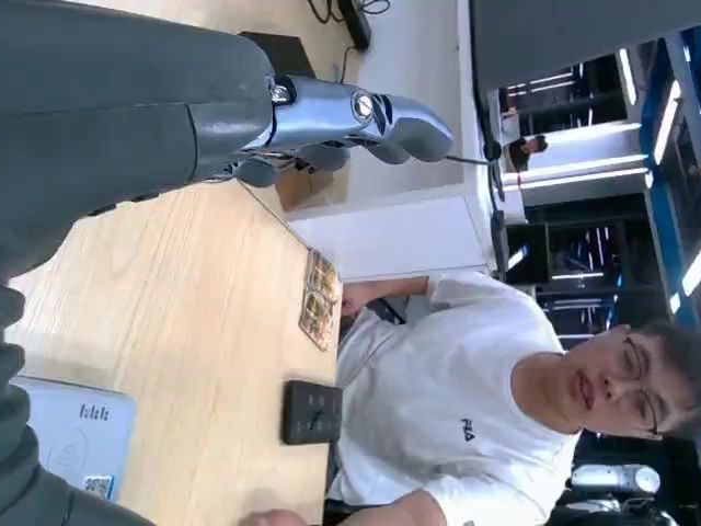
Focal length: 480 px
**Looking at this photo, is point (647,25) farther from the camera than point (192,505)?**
yes

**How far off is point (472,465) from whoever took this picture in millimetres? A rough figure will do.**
I'd estimate 828 millimeters.

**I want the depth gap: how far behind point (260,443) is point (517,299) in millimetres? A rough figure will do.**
It's 487 millimeters farther away.

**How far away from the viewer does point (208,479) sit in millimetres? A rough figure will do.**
It's about 444 millimeters away.

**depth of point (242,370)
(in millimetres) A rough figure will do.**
Around 509 millimeters.

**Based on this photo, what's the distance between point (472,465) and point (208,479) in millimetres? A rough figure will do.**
The distance is about 537 millimeters.

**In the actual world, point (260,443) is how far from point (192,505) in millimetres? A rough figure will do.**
About 119 millimeters.

